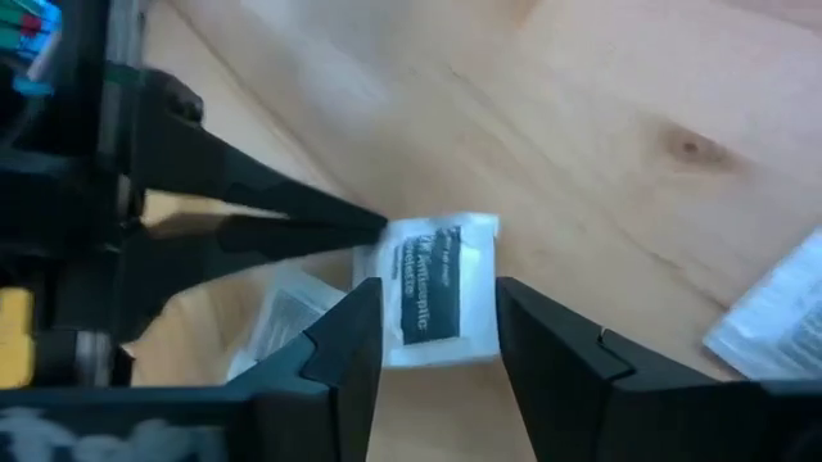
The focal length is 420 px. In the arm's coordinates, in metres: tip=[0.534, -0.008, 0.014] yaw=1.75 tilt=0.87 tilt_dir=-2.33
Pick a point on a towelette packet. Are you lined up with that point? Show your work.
Towelette packet: pixel (434, 289)
Going straight down, the gripper lands at: (464, 304)
Offset right in the image ≈ -0.008 m
Offset up in the image ≈ 0.005 m
Image right, in the arm's axes = (cos(yaw), sin(yaw)) = (cos(1.75), sin(1.75)) = (-0.178, 0.984)
Image up, in the arm's axes = (-sin(yaw), cos(yaw)) = (-0.984, -0.178)
Move = offset right × image right + offset up × image up = -0.008 × (-0.178, 0.984) + 0.005 × (-0.984, -0.178) = (-0.003, -0.009) m
Goal = tip + move = (0.534, -0.008) + (-0.003, -0.009) = (0.531, -0.017) m
Length of the move = √((-0.003)² + (-0.009)²) = 0.009 m
Lined up (within 0.02 m)? 0.009 < 0.02, so yes
